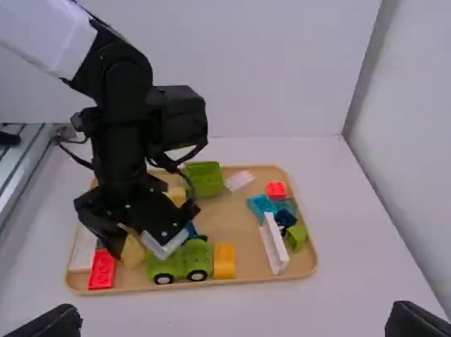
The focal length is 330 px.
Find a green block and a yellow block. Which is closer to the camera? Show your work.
Green block: at (205, 175), depth ≈ 60.5 cm
Yellow block: at (224, 249), depth ≈ 50.0 cm
Depths: 50.0 < 60.5
Closer: yellow block
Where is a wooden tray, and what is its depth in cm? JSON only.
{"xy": [226, 219], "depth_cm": 57.4}
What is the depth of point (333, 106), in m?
0.74
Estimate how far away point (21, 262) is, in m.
0.49
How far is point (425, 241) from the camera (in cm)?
54.1
